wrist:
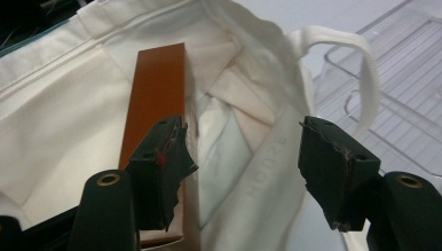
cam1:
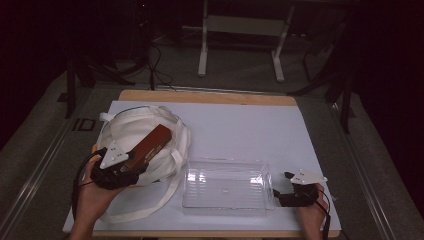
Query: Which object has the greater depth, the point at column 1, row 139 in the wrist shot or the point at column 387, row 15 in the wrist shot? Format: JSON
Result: {"answer": "point at column 387, row 15 in the wrist shot"}
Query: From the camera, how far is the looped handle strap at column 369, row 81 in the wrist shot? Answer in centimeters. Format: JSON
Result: {"answer_cm": 16.8}
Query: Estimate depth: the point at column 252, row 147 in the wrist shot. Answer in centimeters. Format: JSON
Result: {"answer_cm": 23.8}
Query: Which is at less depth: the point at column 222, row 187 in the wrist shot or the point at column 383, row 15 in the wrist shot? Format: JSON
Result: {"answer": "point at column 222, row 187 in the wrist shot"}
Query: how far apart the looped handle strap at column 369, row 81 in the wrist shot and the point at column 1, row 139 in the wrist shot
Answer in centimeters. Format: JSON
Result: {"answer_cm": 29.1}
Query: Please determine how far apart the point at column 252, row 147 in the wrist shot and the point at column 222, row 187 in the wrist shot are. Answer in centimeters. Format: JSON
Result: {"answer_cm": 4.7}
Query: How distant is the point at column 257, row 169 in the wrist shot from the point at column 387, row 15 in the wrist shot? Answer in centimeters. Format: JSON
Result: {"answer_cm": 33.7}
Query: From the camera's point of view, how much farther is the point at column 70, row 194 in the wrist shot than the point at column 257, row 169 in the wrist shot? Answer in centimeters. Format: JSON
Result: {"answer_cm": 4.8}
